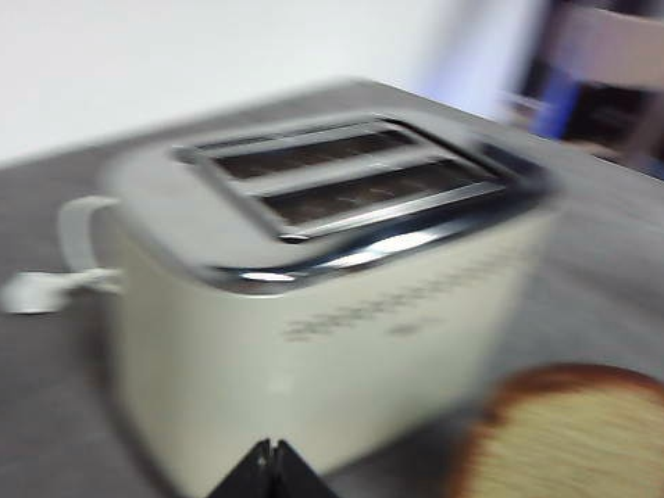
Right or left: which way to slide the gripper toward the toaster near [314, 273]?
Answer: right
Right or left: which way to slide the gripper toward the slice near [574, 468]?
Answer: right
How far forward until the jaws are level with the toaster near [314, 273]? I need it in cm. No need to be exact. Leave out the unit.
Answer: 15
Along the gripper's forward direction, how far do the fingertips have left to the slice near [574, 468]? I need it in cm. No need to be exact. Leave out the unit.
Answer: 15
